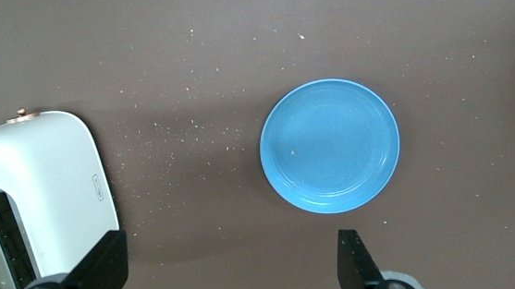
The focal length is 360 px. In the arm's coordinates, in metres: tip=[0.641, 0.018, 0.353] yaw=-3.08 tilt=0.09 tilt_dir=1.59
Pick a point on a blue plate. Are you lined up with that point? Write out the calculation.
Blue plate: at (330, 136)
Where the gripper would land: (250, 102)
Gap right in the picture ~ 0.116 m
Gap up in the picture ~ -0.050 m
Picture right, in the arm's axes = (cos(yaw), sin(yaw)) = (cos(-3.08), sin(-3.08)) = (-0.998, -0.062)
Picture up, in the arm's axes = (-sin(yaw), cos(yaw)) = (0.062, -0.998)
Move = gap right * picture right + gap up * picture up = 0.116 * (-0.998, -0.062) + (-0.050) * (0.062, -0.998) = (-0.119, 0.043) m
Goal = tip + move = (0.641, 0.018) + (-0.119, 0.043) = (0.522, 0.061) m
Length of the move = sqrt((-0.119)**2 + 0.043**2) = 0.127 m
Lined up (within 0.02 m)? 0.127 >= 0.02, so no
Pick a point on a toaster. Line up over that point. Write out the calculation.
Toaster: at (32, 182)
Where the gripper would land: (250, 102)
Gap right in the picture ~ -0.227 m
Gap up in the picture ~ -0.053 m
Picture right, in the arm's axes = (cos(yaw), sin(yaw)) = (cos(-3.08), sin(-3.08)) = (-0.998, -0.062)
Picture up, in the arm's axes = (-sin(yaw), cos(yaw)) = (0.062, -0.998)
Move = gap right * picture right + gap up * picture up = -0.227 * (-0.998, -0.062) + (-0.053) * (0.062, -0.998) = (0.223, 0.067) m
Goal = tip + move = (0.641, 0.018) + (0.223, 0.067) = (0.864, 0.085) m
Length of the move = sqrt(0.223**2 + 0.067**2) = 0.233 m
Lined up already (within 0.02 m)? 0.233 >= 0.02, so no
